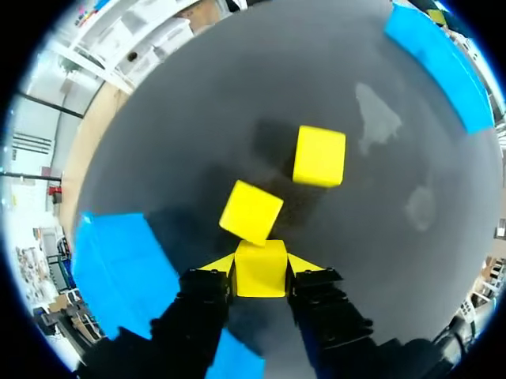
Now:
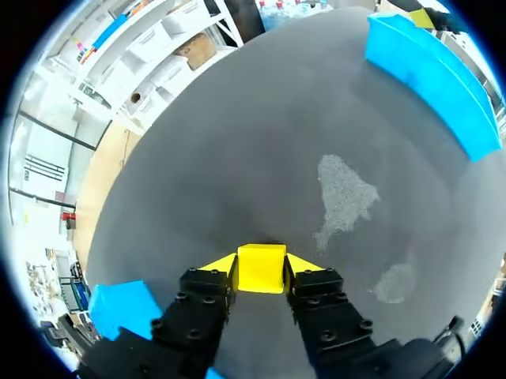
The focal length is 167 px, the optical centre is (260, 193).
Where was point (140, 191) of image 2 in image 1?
[153, 111]
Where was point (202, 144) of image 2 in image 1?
[238, 63]
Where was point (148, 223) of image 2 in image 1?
[160, 141]
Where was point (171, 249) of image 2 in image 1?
[190, 163]
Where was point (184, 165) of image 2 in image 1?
[217, 79]
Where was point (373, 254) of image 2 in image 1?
[400, 174]
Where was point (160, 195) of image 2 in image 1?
[183, 108]
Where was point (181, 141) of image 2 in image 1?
[213, 62]
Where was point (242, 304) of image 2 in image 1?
[280, 221]
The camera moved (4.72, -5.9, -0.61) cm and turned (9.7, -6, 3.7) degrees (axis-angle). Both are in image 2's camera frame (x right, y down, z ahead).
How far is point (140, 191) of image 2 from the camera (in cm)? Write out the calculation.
In image 1: (153, 111)
Lens distortion: too large to triangulate
Depth by eye ≈ 18.0 cm
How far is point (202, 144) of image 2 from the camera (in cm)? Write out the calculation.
In image 1: (238, 63)
Lens distortion: too large to triangulate
Depth by eye ≈ 16.6 cm
